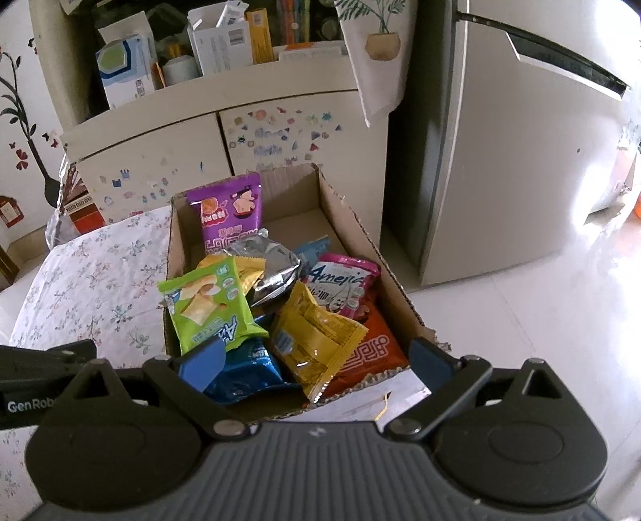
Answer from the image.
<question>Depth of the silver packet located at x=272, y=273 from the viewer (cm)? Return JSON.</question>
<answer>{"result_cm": 26.7}</answer>
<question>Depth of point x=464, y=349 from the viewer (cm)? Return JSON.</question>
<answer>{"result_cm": 53.3}</answer>
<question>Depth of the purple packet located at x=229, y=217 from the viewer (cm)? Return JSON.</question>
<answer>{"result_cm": 32.6}</answer>
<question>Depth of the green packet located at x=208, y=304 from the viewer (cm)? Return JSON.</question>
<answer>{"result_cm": 21.1}</answer>
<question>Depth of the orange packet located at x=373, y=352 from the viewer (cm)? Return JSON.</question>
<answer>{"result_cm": 21.6}</answer>
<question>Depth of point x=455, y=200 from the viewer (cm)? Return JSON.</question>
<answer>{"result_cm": 45.3}</answer>
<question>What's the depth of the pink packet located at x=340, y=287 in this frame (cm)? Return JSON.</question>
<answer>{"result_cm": 25.8}</answer>
